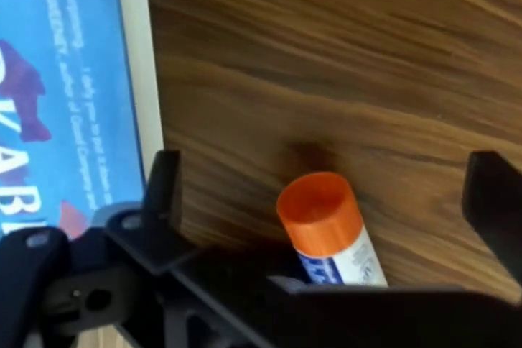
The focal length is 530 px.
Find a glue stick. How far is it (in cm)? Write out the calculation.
Pixel: (317, 203)
Endpoints: (296, 249), (363, 224)
Size in pixels = √((363 - 296)² + (249 - 224)²) = 72 px
True size ≈ 2.3 cm
Distance = focal length · true size / size in pixels = 530 · 2.3 / 72 = 16.9 cm
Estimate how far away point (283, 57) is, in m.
0.166
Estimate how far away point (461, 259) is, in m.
0.208
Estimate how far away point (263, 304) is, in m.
0.084
